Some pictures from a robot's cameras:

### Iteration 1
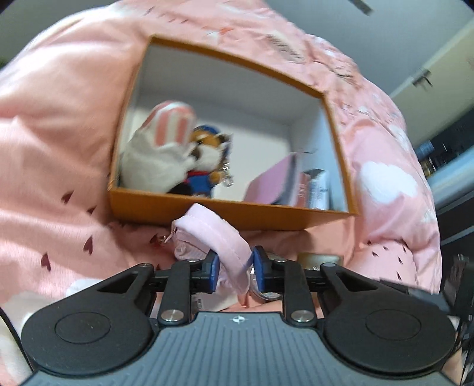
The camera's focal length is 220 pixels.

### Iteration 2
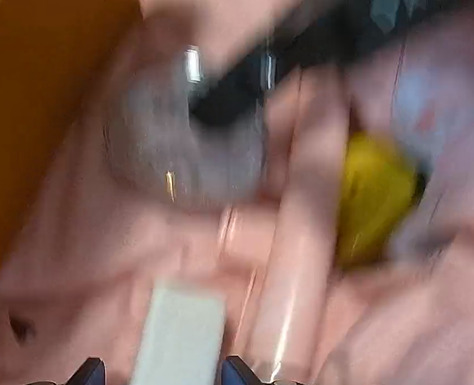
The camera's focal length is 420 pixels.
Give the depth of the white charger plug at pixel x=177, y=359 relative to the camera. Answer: 14 cm
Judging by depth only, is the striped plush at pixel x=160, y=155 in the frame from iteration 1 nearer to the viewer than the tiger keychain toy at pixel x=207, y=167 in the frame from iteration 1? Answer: Yes
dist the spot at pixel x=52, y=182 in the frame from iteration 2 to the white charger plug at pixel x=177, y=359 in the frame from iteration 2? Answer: 10 cm
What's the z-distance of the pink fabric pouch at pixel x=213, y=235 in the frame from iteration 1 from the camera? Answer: 13 cm
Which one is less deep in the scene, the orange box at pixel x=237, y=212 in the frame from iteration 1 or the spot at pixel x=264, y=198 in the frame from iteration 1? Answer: The orange box at pixel x=237, y=212 in the frame from iteration 1
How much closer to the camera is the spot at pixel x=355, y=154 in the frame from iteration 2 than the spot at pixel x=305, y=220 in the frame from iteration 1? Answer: 8 cm
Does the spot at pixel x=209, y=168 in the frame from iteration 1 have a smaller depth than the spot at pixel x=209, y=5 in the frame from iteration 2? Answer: No
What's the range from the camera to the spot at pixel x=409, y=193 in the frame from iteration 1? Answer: 36 cm
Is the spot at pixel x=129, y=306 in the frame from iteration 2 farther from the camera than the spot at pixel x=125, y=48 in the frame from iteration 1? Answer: No
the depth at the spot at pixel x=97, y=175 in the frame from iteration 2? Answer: 19 cm
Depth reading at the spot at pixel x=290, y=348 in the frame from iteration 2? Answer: 15 cm
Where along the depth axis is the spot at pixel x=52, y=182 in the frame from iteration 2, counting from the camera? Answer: 19 cm
